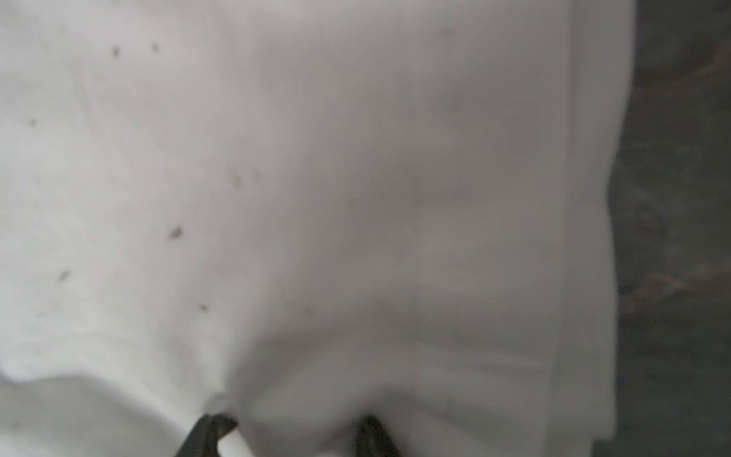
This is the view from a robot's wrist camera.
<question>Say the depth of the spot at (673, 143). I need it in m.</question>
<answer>0.074 meters</answer>
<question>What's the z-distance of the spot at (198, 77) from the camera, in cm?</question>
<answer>6.8 centimeters</answer>
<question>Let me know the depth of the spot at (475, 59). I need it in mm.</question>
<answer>70 millimeters</answer>
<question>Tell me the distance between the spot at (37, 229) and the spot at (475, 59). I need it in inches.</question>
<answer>3.8 inches</answer>
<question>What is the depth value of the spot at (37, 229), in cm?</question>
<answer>7.8 centimeters</answer>
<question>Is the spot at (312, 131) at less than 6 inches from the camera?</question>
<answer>yes</answer>
